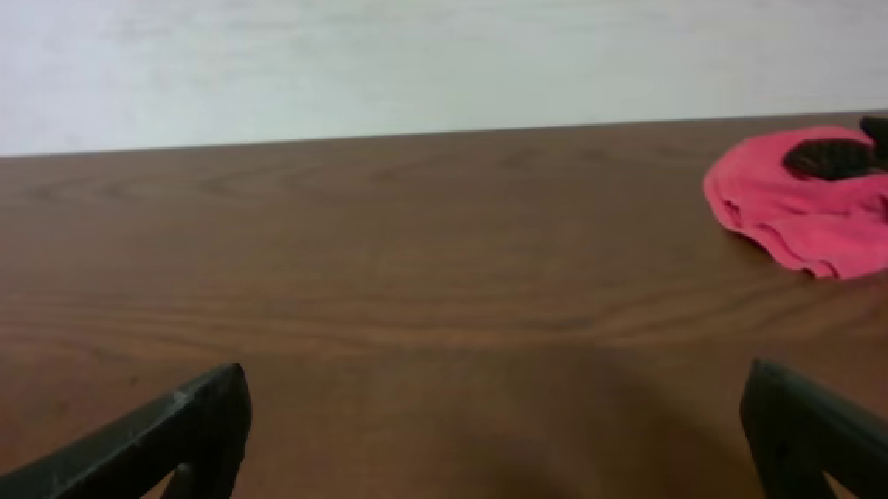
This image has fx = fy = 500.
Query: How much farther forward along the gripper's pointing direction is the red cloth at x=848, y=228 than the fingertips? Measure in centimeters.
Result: Still 27.3 centimeters.
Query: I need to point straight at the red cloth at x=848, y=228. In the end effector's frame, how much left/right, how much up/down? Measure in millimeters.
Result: The alignment correction needed for the red cloth at x=848, y=228 in gripper coordinates is 271 millimeters to the right and 94 millimeters down.
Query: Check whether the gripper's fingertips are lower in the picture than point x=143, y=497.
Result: No.
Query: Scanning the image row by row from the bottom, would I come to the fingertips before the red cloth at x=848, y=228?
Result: Yes.
